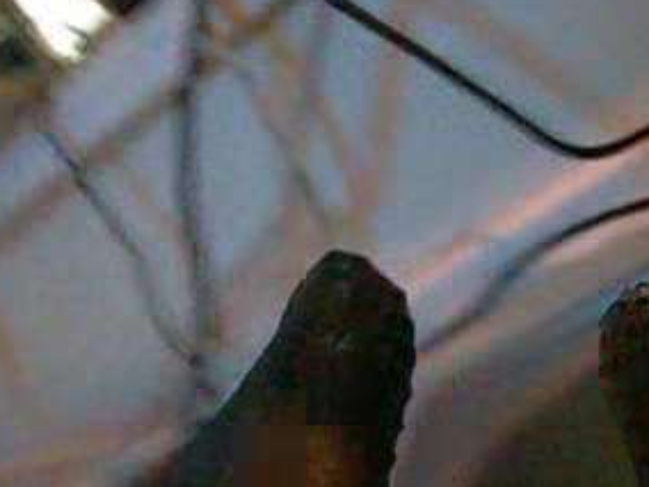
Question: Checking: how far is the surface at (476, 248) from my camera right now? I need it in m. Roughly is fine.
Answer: 0.49

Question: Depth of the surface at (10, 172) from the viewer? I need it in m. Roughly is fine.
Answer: 0.55

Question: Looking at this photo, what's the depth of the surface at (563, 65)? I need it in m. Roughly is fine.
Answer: 0.43

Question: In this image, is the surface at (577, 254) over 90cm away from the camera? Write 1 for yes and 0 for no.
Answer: 0

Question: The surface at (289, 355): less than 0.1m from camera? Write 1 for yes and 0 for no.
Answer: 1

